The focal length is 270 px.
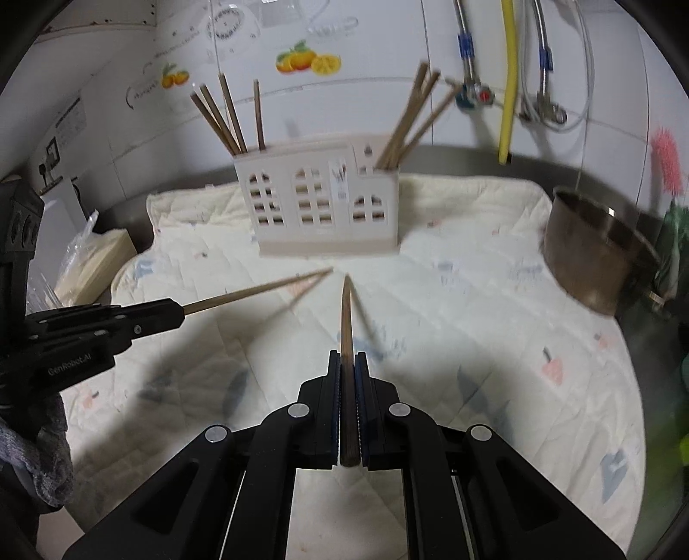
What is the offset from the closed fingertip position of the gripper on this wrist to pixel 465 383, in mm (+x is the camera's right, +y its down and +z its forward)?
(94, 34, 53)

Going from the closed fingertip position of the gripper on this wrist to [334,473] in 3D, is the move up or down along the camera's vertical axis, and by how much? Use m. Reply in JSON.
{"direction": "down", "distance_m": 0.081}

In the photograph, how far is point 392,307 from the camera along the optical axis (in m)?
0.26

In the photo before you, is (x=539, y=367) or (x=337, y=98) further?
(x=337, y=98)

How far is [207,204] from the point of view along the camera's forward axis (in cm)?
39.8

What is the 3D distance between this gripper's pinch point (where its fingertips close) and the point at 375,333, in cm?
10.8

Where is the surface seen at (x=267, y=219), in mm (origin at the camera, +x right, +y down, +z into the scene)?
(-96, -93, 318)

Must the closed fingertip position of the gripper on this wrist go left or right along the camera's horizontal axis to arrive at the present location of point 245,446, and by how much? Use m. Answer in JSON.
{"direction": "left", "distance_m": 0.030}

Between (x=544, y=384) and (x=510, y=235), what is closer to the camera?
(x=544, y=384)

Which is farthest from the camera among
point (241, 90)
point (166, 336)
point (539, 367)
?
point (241, 90)

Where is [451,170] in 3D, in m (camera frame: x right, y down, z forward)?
(0.169, -0.192, 0.361)

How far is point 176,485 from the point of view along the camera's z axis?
0.04 meters

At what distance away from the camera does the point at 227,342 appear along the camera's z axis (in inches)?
9.54

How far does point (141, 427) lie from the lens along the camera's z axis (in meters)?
0.17

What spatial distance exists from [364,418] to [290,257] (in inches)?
11.39

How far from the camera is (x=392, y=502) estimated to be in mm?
124

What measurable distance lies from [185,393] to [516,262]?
0.40 meters

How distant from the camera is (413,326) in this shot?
23.5 cm

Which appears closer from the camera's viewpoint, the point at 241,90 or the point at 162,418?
the point at 162,418

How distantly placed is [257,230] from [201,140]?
0.788ft

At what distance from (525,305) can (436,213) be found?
20.3cm

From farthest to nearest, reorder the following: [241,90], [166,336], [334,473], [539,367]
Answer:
[241,90] → [166,336] → [539,367] → [334,473]

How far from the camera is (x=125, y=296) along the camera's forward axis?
12.36 inches

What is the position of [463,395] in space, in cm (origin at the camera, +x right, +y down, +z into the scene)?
(9.0, 7.7, 17.5)

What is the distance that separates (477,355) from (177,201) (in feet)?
1.68

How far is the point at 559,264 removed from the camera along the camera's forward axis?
23.9 centimetres

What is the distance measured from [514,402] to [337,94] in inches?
17.29
